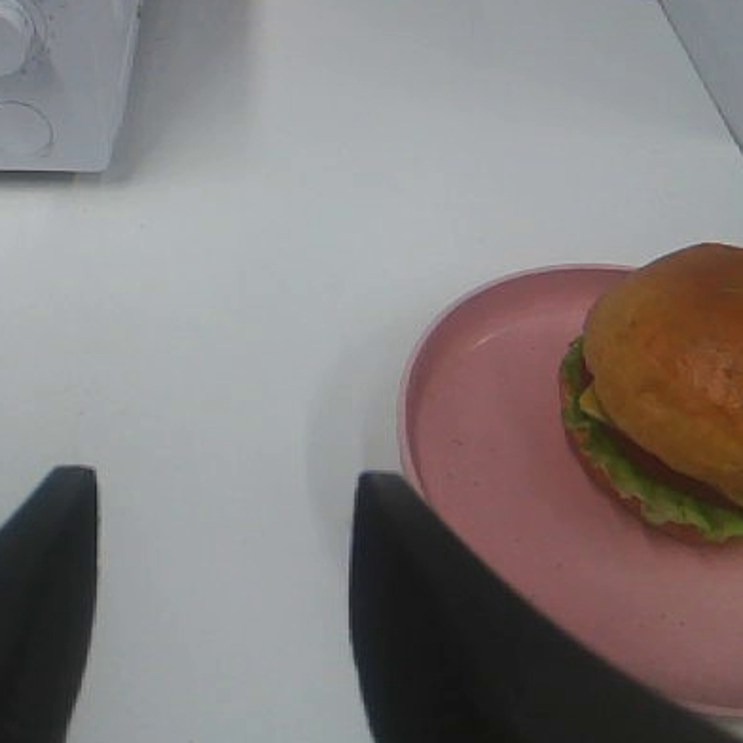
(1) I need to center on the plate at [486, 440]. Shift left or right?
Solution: Right.
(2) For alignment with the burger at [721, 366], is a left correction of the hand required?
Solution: No.
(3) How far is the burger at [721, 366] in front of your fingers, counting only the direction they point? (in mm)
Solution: ~199 mm.
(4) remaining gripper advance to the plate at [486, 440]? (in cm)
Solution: ~26.1 cm.
